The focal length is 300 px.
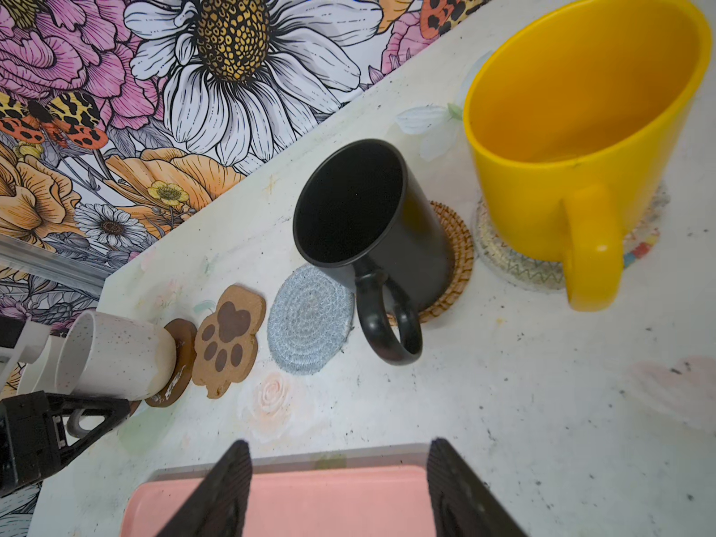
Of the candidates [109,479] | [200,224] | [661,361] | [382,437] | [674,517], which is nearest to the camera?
[674,517]

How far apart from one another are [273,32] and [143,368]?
0.39m

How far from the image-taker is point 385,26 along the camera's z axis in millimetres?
366

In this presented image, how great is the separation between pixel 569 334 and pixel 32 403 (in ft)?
1.35

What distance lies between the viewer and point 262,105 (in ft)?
1.38

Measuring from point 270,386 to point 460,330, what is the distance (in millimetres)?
187

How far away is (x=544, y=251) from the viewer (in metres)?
0.18

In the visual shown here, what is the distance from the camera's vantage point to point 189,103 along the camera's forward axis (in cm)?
40.2

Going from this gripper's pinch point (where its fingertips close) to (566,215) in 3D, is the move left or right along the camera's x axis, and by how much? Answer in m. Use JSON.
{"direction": "right", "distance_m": 0.094}

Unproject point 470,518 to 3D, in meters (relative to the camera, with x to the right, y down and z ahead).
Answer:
(0.024, 0.050, 0.064)

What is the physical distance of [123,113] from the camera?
40.1 centimetres

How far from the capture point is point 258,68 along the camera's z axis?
15.00 inches

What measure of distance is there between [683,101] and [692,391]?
0.13 metres

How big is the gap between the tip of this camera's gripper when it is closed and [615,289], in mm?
126

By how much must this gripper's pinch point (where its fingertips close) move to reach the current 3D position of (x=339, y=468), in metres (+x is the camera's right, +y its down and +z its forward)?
(-0.007, 0.090, 0.133)

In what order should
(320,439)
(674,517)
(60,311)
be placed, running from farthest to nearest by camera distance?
(60,311)
(320,439)
(674,517)

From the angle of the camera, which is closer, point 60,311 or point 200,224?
point 200,224

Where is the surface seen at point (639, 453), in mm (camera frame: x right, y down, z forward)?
(140, 87, 155)

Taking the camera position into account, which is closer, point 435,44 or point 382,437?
point 382,437

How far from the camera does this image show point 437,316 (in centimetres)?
23.3

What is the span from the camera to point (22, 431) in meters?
0.22

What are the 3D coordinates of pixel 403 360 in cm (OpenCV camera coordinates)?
(2.6, 5.0, 17.4)

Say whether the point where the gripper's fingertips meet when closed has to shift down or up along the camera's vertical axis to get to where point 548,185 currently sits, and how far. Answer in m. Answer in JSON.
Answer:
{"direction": "up", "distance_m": 0.087}

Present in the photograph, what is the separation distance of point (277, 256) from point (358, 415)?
201 mm

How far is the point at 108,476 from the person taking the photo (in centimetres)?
37.2

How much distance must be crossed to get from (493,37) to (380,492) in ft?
1.28

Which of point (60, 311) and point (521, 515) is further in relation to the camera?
point (60, 311)
